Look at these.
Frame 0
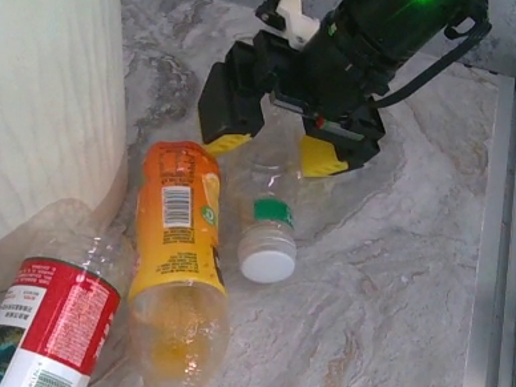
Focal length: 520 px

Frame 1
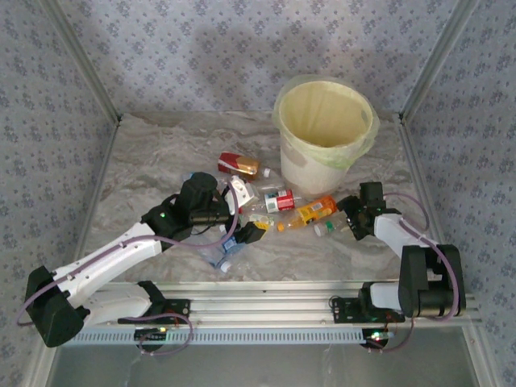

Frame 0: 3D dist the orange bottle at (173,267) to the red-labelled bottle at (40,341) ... 8.6cm
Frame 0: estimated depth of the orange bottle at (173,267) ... 31.4cm
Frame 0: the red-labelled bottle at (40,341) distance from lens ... 26.4cm
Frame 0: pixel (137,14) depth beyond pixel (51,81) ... 34.3cm
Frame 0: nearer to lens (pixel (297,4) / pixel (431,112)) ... pixel (297,4)
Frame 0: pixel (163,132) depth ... 48.4cm
